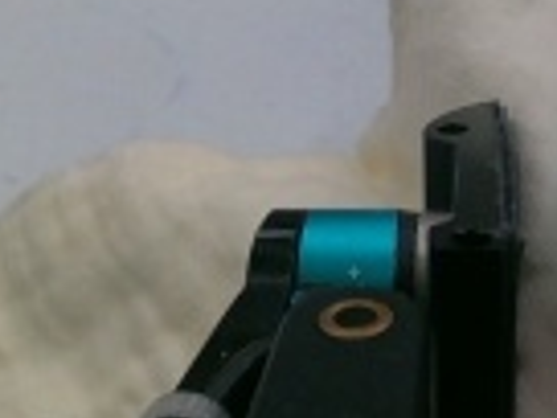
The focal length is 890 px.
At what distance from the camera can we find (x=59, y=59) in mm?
290

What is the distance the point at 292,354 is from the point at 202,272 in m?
0.08

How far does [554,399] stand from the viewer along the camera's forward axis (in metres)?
0.09

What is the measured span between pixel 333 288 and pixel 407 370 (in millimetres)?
13

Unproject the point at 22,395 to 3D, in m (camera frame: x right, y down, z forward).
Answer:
(-0.039, 0.029, 0.155)

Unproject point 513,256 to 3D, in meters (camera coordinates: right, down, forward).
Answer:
(0.021, 0.004, 0.076)

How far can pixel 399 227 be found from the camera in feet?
0.28

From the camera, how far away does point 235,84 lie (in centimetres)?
28.7

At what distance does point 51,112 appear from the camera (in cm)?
27.2

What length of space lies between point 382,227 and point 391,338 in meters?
0.02

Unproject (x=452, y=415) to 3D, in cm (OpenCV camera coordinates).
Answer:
(1.5, 1.8, 7.8)

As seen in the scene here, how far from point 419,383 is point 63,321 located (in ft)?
0.35

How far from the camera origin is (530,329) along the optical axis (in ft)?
0.28

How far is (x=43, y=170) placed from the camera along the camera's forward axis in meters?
0.26

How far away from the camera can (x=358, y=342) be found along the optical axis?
68 mm

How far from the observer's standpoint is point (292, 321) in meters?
0.07
